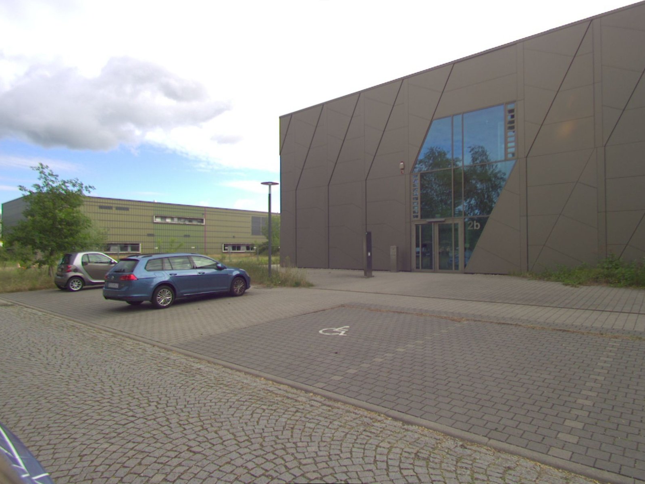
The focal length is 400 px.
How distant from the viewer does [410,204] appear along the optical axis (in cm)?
2043

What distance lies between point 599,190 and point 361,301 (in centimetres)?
1081

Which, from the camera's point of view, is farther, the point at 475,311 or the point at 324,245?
the point at 324,245

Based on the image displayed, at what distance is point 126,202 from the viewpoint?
2833 inches

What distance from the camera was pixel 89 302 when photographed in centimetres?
1285

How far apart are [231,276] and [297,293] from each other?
217cm

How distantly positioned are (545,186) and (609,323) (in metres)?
10.2

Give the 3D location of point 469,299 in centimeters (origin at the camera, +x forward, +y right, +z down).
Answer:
(1094, 403, 153)

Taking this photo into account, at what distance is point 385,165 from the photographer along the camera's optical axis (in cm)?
2146

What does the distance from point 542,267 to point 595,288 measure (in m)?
4.40

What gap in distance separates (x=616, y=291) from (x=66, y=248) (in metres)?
21.9

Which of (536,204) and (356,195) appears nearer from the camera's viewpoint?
(536,204)

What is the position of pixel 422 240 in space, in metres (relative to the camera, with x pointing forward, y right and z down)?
(20.07, 5.00, -0.04)

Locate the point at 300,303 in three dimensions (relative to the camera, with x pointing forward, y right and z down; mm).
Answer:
(11062, -582, 1641)

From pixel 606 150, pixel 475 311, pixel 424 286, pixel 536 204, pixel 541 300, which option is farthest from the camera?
pixel 536 204

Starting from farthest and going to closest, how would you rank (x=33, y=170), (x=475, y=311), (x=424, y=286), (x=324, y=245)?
(x=324, y=245)
(x=33, y=170)
(x=424, y=286)
(x=475, y=311)

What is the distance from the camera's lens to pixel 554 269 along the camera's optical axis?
16.1 m

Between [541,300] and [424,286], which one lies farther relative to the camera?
[424,286]

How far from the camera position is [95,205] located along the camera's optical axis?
68.1m

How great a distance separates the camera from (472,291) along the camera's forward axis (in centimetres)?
1259

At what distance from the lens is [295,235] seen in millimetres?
25789

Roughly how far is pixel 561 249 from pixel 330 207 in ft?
40.4

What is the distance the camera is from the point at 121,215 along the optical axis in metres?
71.3
